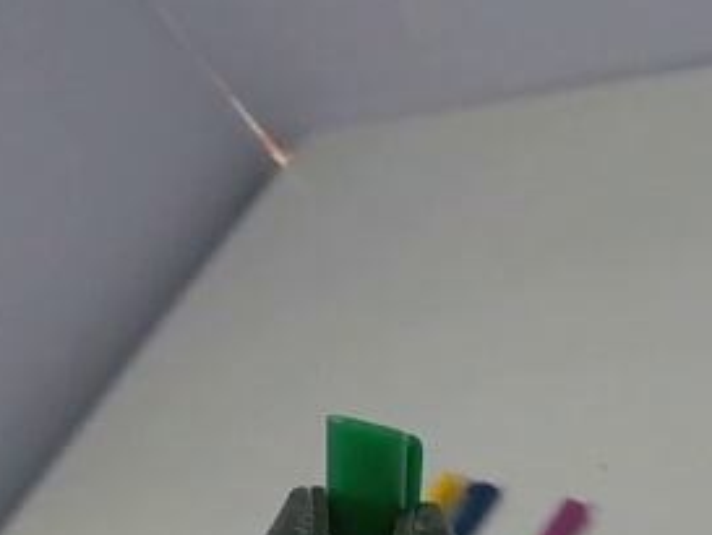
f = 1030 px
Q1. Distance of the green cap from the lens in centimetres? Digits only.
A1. 14.0

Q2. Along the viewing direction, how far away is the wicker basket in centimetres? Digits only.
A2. wicker basket not visible

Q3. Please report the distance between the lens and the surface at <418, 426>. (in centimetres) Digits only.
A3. 57.4

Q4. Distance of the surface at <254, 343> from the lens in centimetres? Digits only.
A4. 74.7

